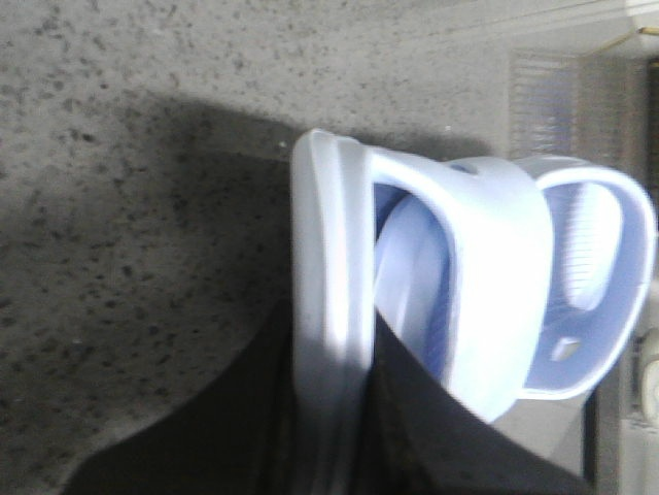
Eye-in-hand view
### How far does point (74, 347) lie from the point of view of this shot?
about 11.7 cm

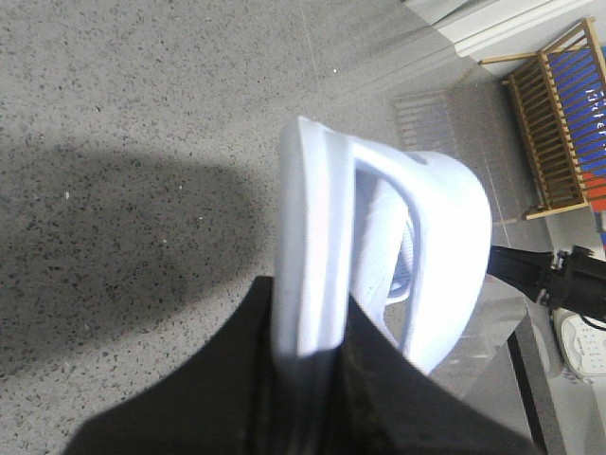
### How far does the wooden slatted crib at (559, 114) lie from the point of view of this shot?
about 132.5 cm

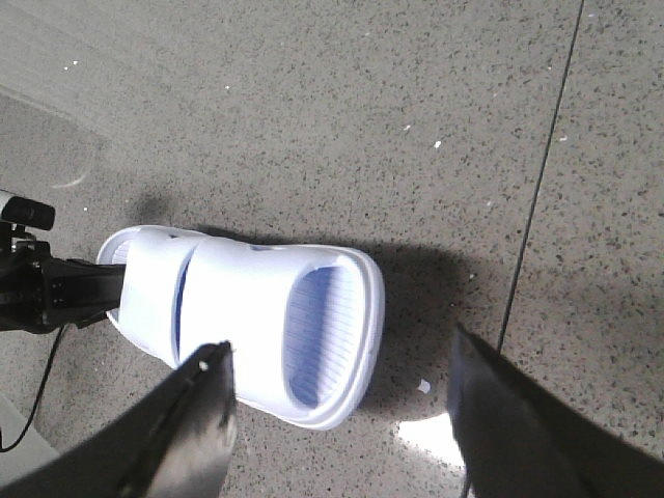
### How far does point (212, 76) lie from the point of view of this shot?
about 52.1 cm

